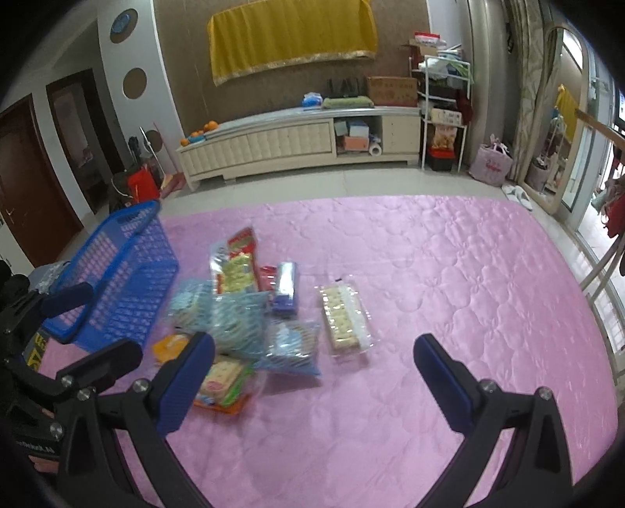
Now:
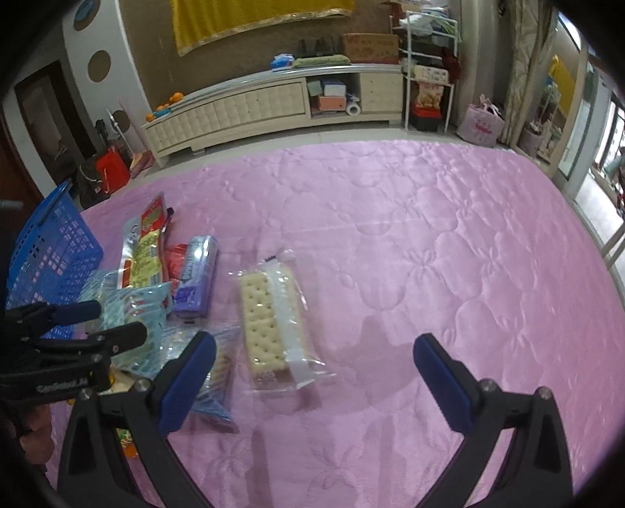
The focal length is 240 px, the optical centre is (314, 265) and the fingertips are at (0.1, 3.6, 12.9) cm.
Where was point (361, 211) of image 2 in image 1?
[393, 251]
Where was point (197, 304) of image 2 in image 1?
[292, 306]
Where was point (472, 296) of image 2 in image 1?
[464, 305]
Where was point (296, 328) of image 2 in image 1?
[361, 321]
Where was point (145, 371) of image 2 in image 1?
[251, 351]
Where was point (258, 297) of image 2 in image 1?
[335, 302]
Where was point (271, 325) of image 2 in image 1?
[345, 319]
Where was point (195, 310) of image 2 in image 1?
[291, 309]
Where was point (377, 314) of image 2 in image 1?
[405, 314]
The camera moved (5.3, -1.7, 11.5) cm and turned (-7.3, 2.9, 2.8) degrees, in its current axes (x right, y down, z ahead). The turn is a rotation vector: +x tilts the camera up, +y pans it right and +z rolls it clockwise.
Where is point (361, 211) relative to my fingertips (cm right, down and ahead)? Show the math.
Same point in image 1: (393, 251)
Lens distortion: too large to triangulate
Depth by eye ≈ 23.2 cm
Right of the camera ≈ 4.7 cm
Down from the camera ≈ -5.5 cm
From the fingertips = (right, down, depth) - fingertips = (4.7, -5.5, 23.2) - (0.1, 3.6, 12.9) = (4.6, -9.1, 10.3) cm
Between the fingers? no
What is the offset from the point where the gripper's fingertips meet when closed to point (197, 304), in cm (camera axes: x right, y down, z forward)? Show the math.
Same point in image 1: (292, 306)
Lens distortion: too large to triangulate
Depth by eye ≈ 17.0 cm
Right of the camera ≈ -9.1 cm
Down from the camera ≈ 3.0 cm
From the fingertips = (right, down, depth) - fingertips = (-9.1, 3.0, 17.0) - (0.1, 3.6, 12.9) = (-9.2, -0.6, 4.1) cm
Between the fingers? no
